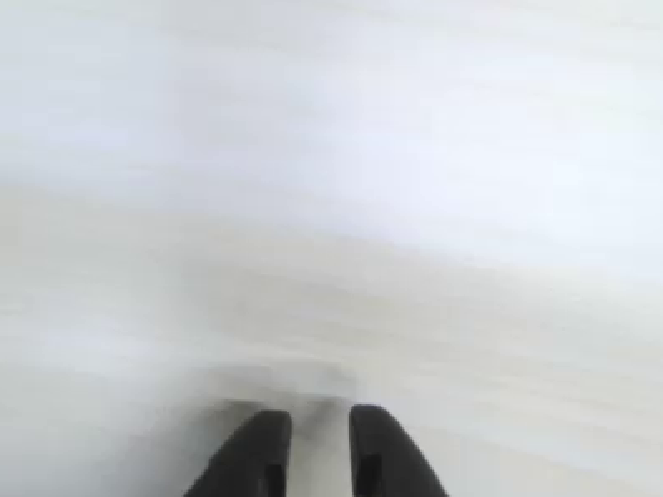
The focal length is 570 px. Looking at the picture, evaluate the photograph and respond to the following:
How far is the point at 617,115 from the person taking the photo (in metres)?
0.14

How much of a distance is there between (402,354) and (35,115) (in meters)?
0.09

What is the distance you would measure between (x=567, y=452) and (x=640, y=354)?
0.03m

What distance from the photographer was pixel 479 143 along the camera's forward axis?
129 mm

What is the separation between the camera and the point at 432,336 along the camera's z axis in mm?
127

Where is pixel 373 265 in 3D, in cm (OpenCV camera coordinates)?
(0.9, 0.4, 12.5)

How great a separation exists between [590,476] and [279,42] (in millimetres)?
113

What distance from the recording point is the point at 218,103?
0.12 m

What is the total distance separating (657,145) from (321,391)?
0.292 feet

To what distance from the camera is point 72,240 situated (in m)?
0.11

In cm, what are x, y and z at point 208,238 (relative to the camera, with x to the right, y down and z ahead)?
(-2.6, -0.2, 11.8)

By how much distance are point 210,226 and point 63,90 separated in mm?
42

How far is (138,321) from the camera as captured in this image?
115 millimetres

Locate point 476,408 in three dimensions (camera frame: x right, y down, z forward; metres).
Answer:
(0.030, 0.034, 0.128)

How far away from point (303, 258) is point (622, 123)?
7.4 centimetres

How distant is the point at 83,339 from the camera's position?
113 mm

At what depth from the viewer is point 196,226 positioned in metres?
0.12

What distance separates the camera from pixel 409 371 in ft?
0.41
